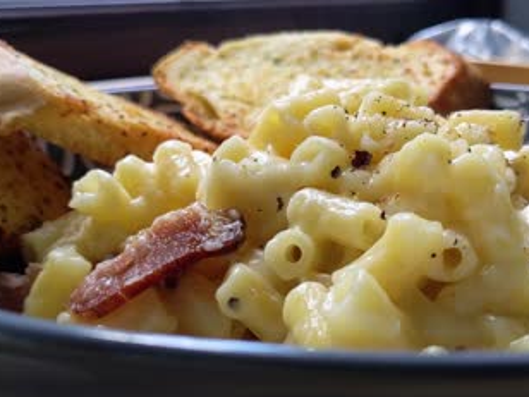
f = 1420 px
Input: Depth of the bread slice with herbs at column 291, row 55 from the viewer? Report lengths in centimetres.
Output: 48.9 centimetres.
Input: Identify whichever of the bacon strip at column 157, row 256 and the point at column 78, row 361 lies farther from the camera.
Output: The bacon strip at column 157, row 256.
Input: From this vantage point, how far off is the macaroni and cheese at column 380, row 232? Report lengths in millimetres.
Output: 290 millimetres.
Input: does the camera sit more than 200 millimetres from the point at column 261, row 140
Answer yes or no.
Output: Yes.
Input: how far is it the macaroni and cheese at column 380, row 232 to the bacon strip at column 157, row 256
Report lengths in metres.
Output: 0.047 metres.
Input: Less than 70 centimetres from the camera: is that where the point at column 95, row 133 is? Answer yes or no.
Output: Yes.
